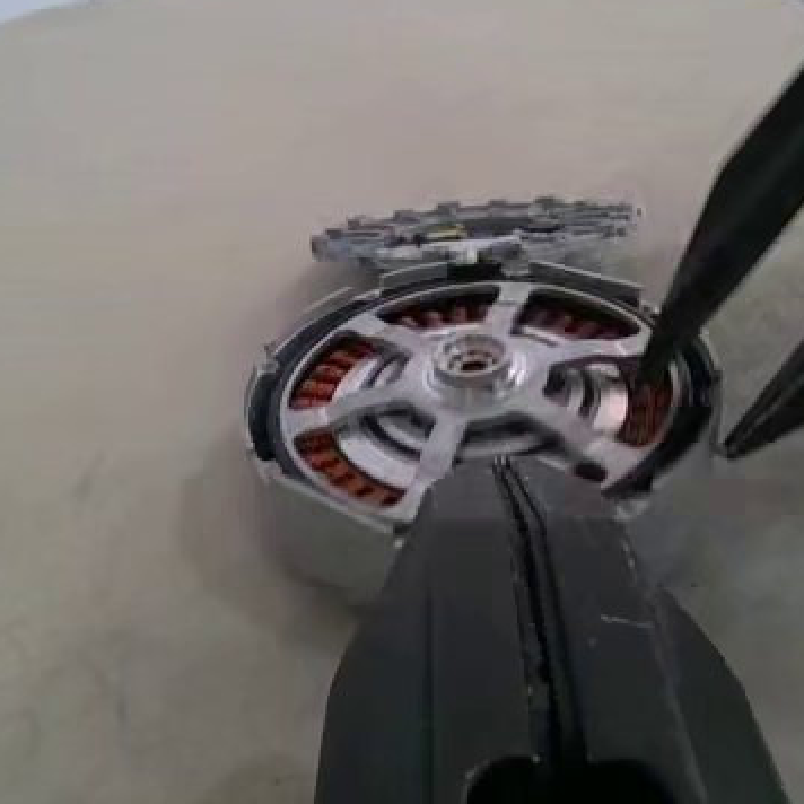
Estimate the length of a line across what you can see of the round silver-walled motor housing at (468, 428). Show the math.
Real size: about 8.9 cm
Edge pixels: (249, 446), (720, 409)
Size in pixels = sqrt((720 - 249)^2 + (446 - 409)^2) = 472 px
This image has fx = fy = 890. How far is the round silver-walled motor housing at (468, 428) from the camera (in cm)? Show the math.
Distance = focal length * real size / size in pixels = 890 * 8.9 / 472 = 16.8 cm
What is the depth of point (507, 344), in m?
0.183
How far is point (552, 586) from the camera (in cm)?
6.9
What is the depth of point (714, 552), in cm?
16.5
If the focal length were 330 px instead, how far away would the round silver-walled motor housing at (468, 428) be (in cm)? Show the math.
Distance = focal length * real size / size in pixels = 330 * 8.9 / 472 = 6.2 cm
